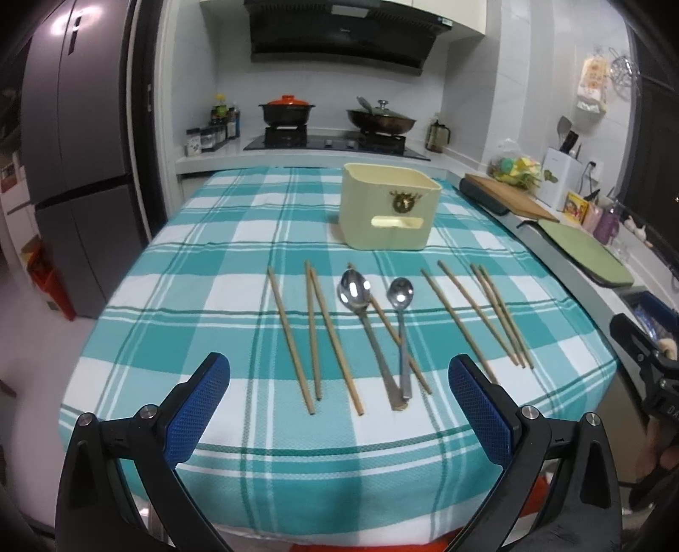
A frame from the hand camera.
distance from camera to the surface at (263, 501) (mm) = 146
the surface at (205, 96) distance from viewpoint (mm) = 868
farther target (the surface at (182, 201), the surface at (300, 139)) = surface at (300, 139)
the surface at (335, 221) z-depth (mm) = 533
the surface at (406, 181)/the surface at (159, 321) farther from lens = surface at (406, 181)
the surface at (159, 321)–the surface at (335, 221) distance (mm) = 381
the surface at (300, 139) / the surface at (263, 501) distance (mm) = 1145
